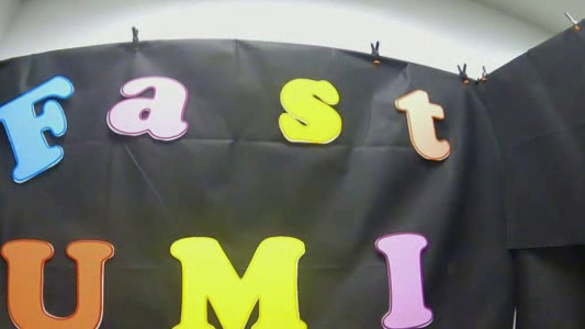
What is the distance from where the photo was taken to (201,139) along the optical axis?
85.9 cm

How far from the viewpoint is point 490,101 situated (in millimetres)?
1146

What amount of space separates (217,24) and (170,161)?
66.9 cm

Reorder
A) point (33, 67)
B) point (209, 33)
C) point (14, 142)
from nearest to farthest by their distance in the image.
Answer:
point (14, 142) → point (33, 67) → point (209, 33)

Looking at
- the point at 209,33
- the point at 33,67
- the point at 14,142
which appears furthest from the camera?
the point at 209,33

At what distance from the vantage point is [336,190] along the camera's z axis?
0.902m

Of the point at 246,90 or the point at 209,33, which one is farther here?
the point at 209,33

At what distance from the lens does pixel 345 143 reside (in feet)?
3.164

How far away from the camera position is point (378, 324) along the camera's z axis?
779 millimetres

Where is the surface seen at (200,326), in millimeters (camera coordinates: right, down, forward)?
(-200, 403, 676)

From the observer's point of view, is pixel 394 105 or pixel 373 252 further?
pixel 394 105

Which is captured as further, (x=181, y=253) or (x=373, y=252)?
(x=373, y=252)

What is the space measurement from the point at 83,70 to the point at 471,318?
1.347 metres

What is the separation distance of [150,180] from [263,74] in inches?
18.63

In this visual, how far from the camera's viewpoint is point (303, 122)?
3.160 feet

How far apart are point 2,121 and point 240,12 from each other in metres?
0.912

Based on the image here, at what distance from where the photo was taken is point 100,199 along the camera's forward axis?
730mm

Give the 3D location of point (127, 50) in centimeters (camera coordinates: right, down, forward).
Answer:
(-45.3, -41.4, 91.9)

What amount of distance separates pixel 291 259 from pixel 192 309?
267 mm

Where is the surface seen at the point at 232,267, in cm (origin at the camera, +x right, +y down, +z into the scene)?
(-13.5, 26.3, 75.2)

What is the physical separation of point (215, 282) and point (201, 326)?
120 millimetres

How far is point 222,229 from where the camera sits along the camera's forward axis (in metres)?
0.785

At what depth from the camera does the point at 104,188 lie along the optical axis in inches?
29.26
